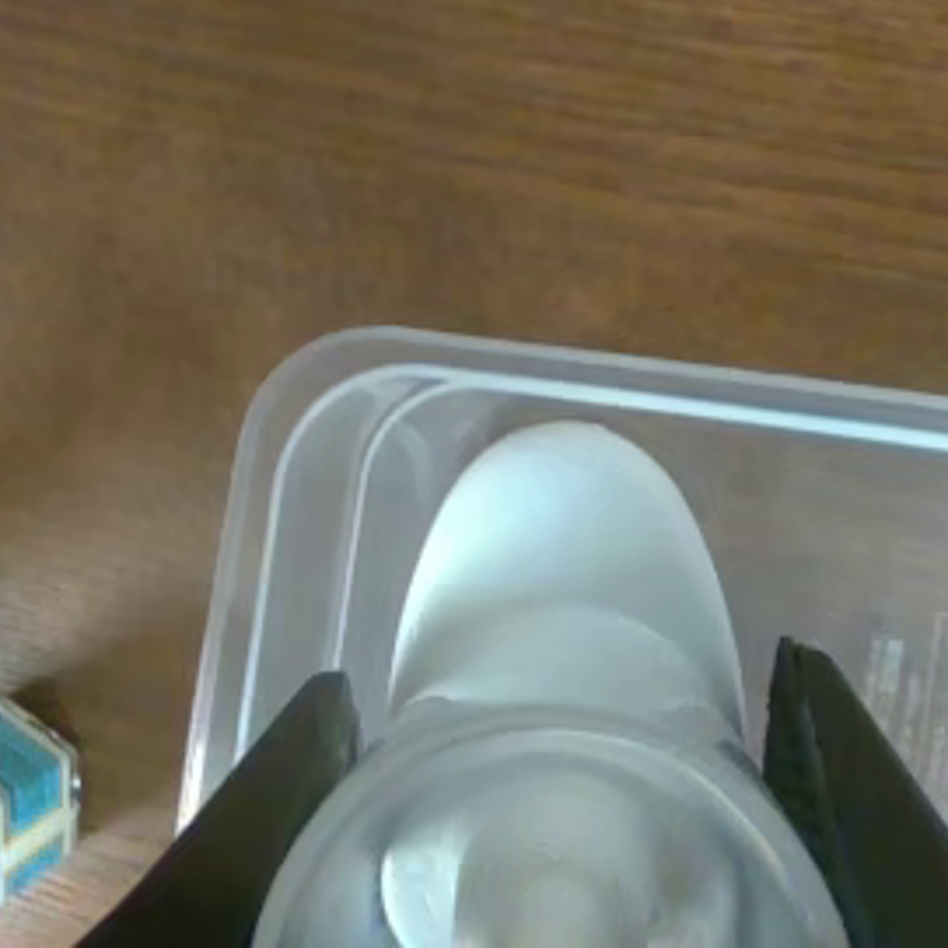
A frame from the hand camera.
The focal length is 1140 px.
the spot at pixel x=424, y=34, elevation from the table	0.000 m
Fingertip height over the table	0.153 m
